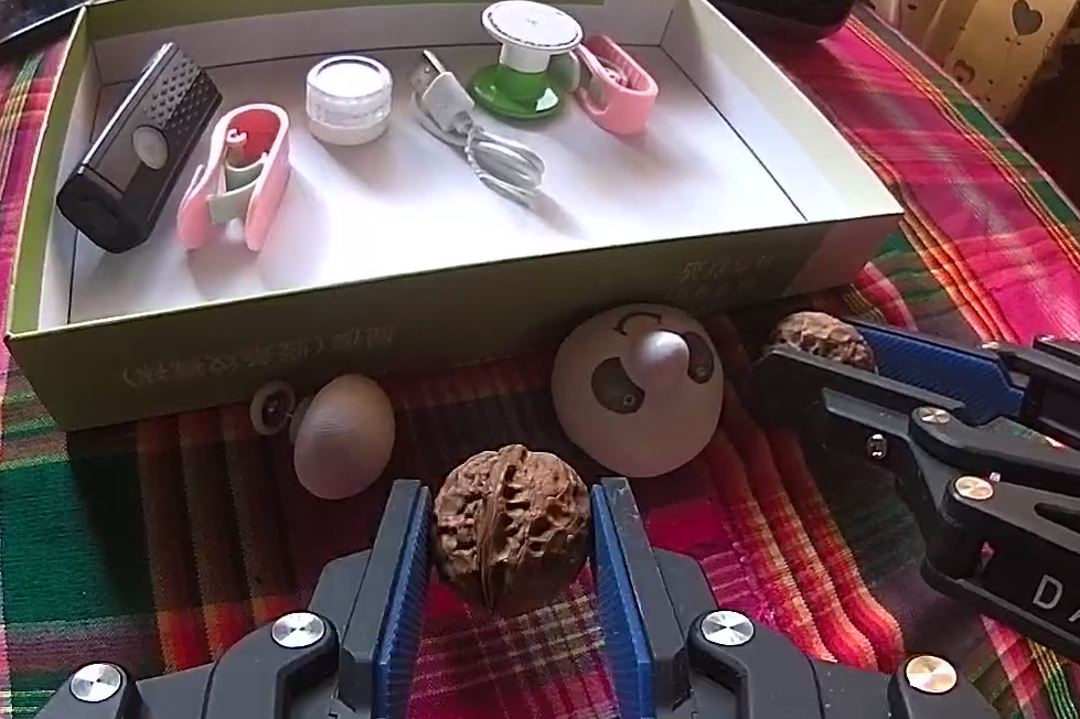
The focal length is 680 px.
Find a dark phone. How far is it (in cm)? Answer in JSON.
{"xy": [8, 3], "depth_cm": 22.2}
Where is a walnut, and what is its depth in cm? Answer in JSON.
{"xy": [510, 544], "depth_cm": 10.8}
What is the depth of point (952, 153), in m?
0.302
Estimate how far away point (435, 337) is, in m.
0.150
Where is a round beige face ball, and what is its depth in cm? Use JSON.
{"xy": [637, 389], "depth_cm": 14.4}
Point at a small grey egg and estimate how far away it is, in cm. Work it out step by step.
Position in the image: (344, 433)
Edges: (343, 375), (343, 498)
Span in the image = 498 - 375 = 123 px
Physical span ≈ 2.4 cm
Distance from the camera = focal length · physical span / span in the image = 680 · 2.4 / 123 = 13.3 cm
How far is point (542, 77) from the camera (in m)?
0.227
